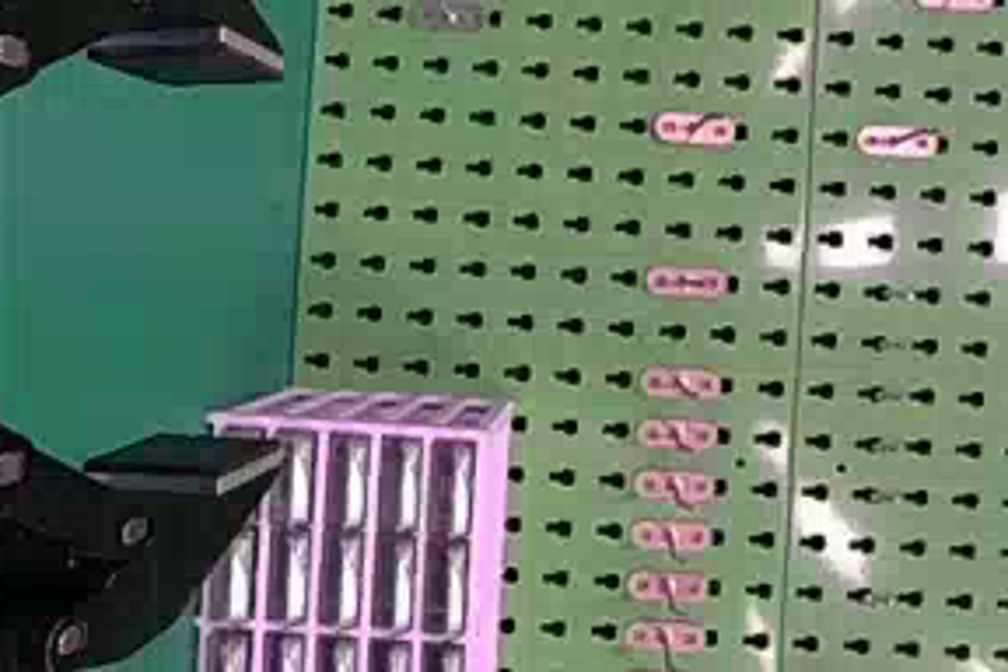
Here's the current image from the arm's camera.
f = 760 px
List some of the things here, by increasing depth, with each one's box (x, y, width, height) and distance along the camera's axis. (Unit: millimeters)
- purple storage rack: [200, 388, 311, 284]; 595 mm
- pink pegboard hook: [623, 620, 84, 34]; 743 mm
- pink pegboard hook: [630, 522, 84, 38]; 744 mm
- pink pegboard hook: [637, 420, 81, 35]; 744 mm
- pink pegboard hook: [634, 469, 84, 42]; 745 mm
- pink pegboard hook: [640, 368, 88, 31]; 747 mm
- pink pegboard hook: [626, 570, 81, 39]; 747 mm
- pink pegboard hook: [854, 126, 91, 32]; 749 mm
- pink pegboard hook: [648, 266, 84, 32]; 750 mm
- pink pegboard hook: [651, 112, 87, 35]; 752 mm

